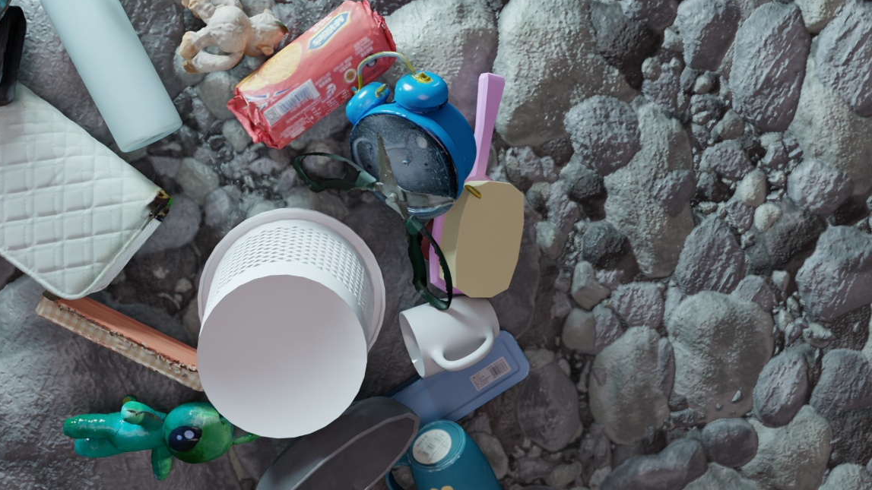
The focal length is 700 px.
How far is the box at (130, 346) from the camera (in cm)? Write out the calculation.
Edges: (42, 295), (197, 370)
Real size across the line of sight ≈ 17.2 cm
Apparent size = sqrt((197 - 42)^2 + (370 - 295)^2) = 172 px
Distance = focal length * real size / apparent size = 700 * 17.2 / 172 = 70.0 cm
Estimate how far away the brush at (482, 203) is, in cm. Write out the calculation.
Edges: (501, 76), (457, 293)
Real size across the line of sight ≈ 22.5 cm
Apparent size = sqrt((501 - 457)^2 + (293 - 76)^2) = 221 px
Distance = focal length * real size / apparent size = 700 * 22.5 / 221 = 71.3 cm
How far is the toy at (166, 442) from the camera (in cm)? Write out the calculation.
Edges: (64, 421), (260, 437)
Real size across the line of sight ≈ 20.1 cm
Apparent size = sqrt((260 - 64)^2 + (437 - 421)^2) = 197 px
Distance = focal length * real size / apparent size = 700 * 20.1 / 197 = 71.4 cm
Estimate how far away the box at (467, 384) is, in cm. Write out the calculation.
Edges: (412, 410), (522, 351)
Real size across the line of sight ≈ 13.6 cm
Apparent size = sqrt((522 - 412)^2 + (410 - 351)^2) = 125 px
Distance = focal length * real size / apparent size = 700 * 13.6 / 125 = 76.2 cm
